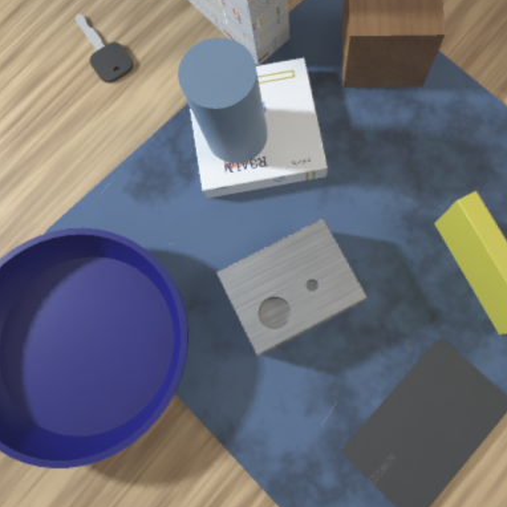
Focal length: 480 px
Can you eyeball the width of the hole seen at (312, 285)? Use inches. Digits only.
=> 0.3
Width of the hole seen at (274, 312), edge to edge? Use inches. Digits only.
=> 0.7
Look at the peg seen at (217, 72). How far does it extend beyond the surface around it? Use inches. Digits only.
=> 2.6
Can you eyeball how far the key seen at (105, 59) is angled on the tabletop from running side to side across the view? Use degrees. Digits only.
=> 55
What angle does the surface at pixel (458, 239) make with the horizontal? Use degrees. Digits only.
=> 90
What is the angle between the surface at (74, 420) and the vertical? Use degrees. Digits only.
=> 90
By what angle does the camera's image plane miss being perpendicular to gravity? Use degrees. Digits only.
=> 14
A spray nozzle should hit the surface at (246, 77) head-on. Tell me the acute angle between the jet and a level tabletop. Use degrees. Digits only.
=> 90
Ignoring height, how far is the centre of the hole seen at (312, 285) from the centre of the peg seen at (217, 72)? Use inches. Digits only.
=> 4.1
